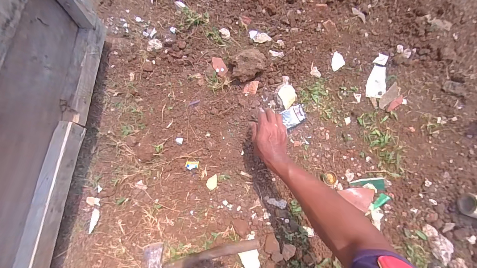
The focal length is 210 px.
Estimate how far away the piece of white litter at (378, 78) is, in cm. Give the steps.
Edge pixels: (378, 53), (375, 98)
True size ≈ 14.3 cm
Size in the image = √((378 − 375)² + (98 − 53)²) = 45 px
Depth = focal length × true size ÷ size in the image = 210 × 14.3 ÷ 45 = 66.7 cm
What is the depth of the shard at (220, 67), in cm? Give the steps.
Edge pixels: (212, 57), (224, 76)
True size ≈ 7.1 cm
Size in the image = √((224 − 212)² + (76 − 57)²) = 22 px
Depth = focal length × true size ÷ size in the image = 210 × 7.1 ÷ 22 = 67.8 cm
